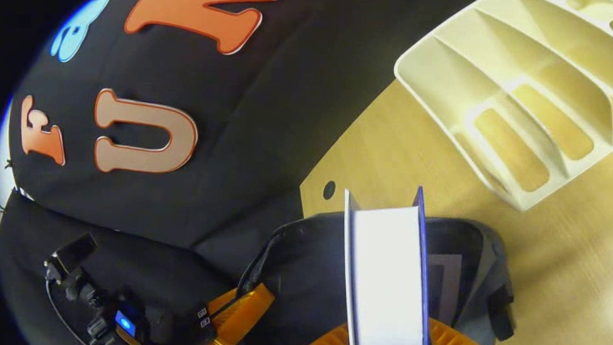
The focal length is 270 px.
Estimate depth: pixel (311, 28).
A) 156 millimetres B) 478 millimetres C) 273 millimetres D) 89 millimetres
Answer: B
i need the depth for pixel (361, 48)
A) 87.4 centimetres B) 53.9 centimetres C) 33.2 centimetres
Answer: B
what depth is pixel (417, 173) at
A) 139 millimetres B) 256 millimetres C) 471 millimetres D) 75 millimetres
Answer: C
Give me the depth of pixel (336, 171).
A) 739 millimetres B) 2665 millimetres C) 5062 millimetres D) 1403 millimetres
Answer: A
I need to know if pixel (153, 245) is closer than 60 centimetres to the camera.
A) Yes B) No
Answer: B
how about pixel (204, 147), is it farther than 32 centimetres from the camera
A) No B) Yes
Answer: B
